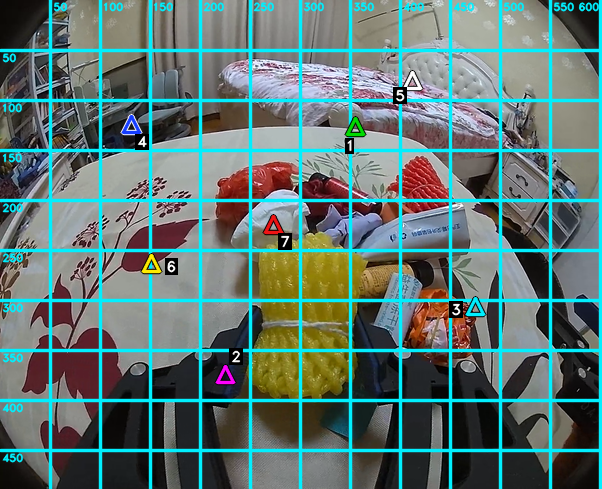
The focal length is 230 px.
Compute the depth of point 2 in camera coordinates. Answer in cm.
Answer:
approximately 6.9 cm
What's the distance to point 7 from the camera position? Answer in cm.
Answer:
approximately 13.3 cm
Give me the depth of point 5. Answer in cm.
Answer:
approximately 133.3 cm
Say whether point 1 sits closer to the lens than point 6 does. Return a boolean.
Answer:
false
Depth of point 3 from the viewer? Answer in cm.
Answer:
approximately 14.6 cm
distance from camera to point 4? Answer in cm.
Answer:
approximately 169.5 cm
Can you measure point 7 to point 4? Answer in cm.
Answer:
approximately 278.3 cm
